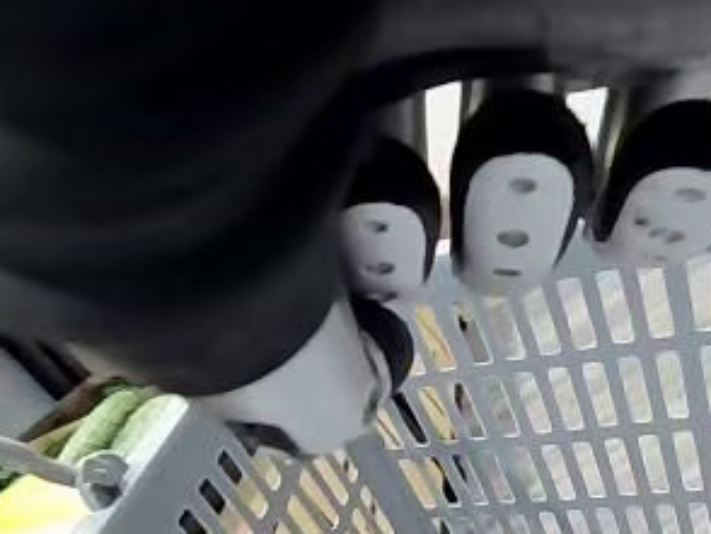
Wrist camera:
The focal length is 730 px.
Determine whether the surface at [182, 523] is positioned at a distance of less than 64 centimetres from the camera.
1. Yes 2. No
1. Yes
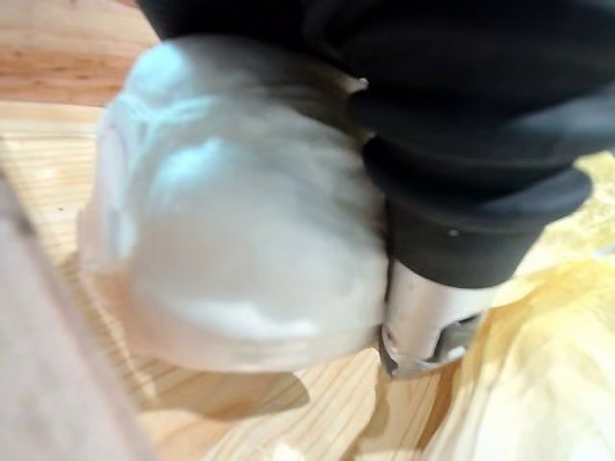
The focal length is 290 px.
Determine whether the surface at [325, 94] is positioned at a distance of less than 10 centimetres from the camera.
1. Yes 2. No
1. Yes
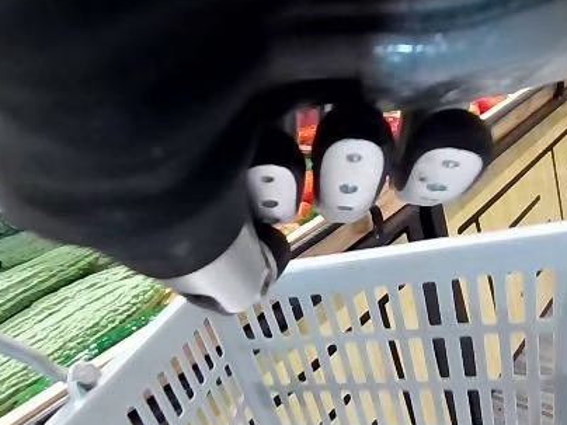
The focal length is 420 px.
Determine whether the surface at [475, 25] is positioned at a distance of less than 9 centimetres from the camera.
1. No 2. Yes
2. Yes
